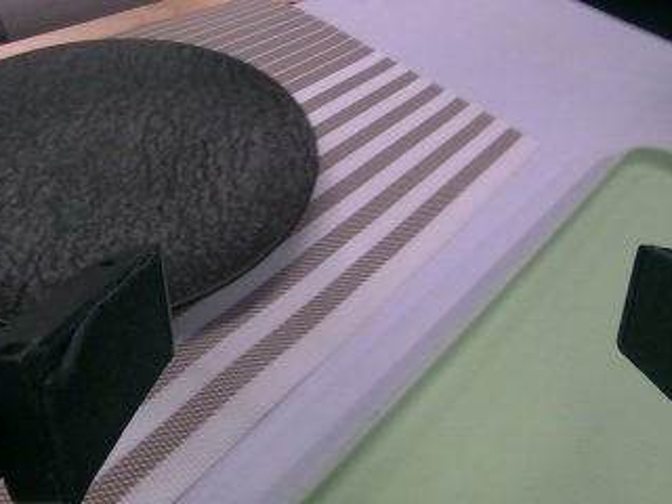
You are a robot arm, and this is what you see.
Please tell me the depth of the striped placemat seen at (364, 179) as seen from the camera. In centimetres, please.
27.3 centimetres
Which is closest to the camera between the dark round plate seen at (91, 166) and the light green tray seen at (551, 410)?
the light green tray
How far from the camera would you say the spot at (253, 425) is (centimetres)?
18.1 centimetres
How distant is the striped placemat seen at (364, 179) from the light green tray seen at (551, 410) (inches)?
6.2 inches
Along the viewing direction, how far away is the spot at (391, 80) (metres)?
0.342 metres
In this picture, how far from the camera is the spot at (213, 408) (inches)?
7.2 inches
